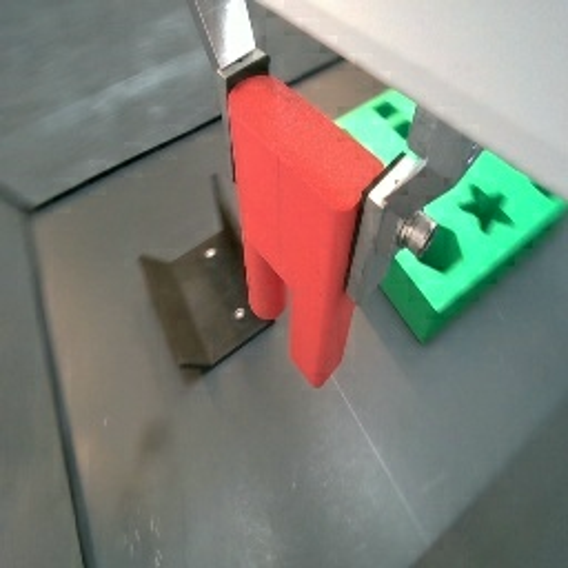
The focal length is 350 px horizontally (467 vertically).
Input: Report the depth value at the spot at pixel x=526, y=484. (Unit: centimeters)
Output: About 28.0 cm.
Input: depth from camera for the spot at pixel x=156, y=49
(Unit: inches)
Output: About 20.0 in.
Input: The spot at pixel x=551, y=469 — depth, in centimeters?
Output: About 28.1 cm.
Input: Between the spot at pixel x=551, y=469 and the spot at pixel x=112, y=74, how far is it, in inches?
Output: About 24.0 in.
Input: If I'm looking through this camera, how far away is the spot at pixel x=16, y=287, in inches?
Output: About 15.6 in.
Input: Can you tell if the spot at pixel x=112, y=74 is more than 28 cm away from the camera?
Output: Yes.
